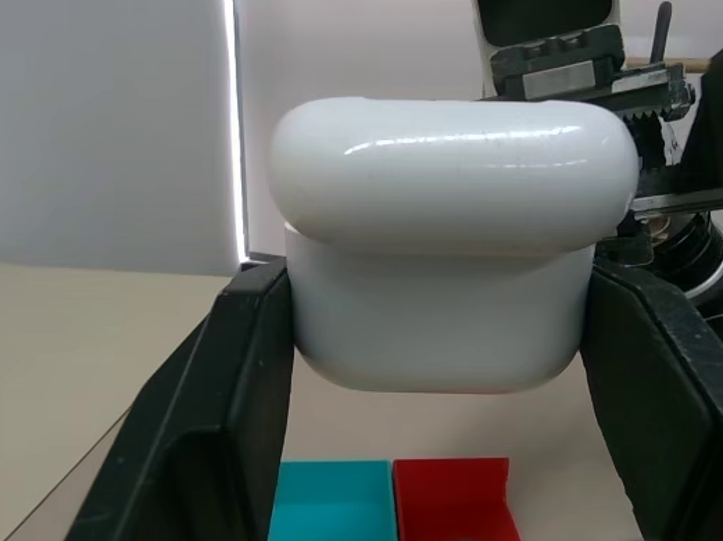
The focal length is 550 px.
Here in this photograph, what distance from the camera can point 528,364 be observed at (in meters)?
0.091

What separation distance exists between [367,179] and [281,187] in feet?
0.041

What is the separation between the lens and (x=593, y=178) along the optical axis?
7.1cm

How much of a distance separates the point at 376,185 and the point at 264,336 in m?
0.026

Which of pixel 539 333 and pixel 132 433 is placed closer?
pixel 132 433

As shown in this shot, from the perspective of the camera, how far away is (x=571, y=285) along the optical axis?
0.281 feet

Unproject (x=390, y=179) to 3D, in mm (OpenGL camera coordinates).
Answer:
(4, 12, -72)

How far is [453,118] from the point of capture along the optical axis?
75mm

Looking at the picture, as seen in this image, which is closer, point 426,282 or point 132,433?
point 132,433

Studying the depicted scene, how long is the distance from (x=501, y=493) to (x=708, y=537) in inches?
11.13

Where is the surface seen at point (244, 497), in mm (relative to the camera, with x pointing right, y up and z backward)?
(-14, -27, -66)

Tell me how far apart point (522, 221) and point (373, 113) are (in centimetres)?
2.5

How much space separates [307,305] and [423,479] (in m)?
0.261

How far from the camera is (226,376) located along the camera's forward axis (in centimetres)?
6.6

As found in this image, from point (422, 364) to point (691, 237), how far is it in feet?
0.815

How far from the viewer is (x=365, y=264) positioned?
8.5 centimetres

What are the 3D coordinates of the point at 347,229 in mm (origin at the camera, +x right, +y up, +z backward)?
(-2, 6, -76)

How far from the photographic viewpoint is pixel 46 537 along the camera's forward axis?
1.059 feet

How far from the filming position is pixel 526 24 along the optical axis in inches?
6.28

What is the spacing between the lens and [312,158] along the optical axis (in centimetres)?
7.3

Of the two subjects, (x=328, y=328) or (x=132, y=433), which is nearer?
(x=132, y=433)
